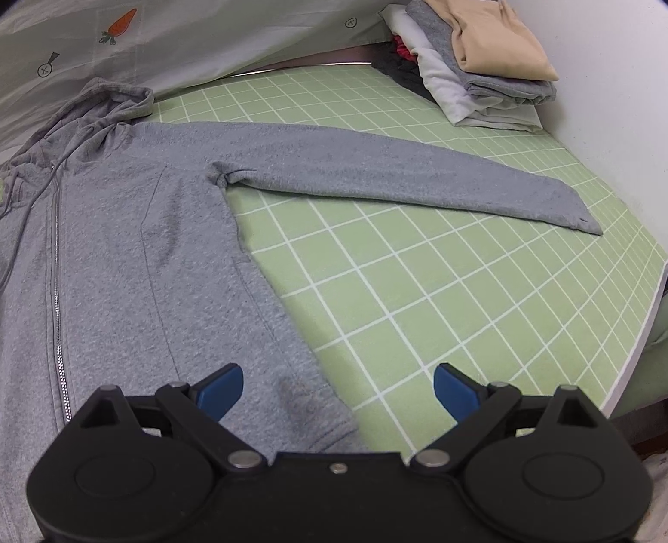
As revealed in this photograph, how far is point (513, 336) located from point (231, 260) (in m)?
0.237

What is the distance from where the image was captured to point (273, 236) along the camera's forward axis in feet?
0.885

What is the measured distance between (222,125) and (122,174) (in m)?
0.140

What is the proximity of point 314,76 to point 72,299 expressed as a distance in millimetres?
520

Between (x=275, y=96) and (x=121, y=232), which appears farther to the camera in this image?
(x=275, y=96)

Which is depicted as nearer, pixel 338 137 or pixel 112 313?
pixel 112 313

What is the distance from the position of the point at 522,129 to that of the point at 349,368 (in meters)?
0.585

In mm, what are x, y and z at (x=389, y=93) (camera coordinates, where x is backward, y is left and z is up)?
(-497, -96, 316)

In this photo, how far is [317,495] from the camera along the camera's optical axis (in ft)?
0.147

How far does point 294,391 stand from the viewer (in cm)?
17.0

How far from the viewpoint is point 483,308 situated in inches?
9.85

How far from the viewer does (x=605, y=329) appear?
25.3 centimetres

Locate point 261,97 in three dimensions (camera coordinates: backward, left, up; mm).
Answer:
(-434, 113, 270)

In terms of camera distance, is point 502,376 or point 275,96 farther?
point 275,96

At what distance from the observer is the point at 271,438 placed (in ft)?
0.547

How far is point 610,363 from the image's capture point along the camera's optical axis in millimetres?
228

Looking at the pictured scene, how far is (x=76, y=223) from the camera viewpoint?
246 mm

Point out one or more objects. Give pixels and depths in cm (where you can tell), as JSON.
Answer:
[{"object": "hoodie", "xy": [119, 246], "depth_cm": 23.6}, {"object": "grey printed sheet", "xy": [162, 32]}]
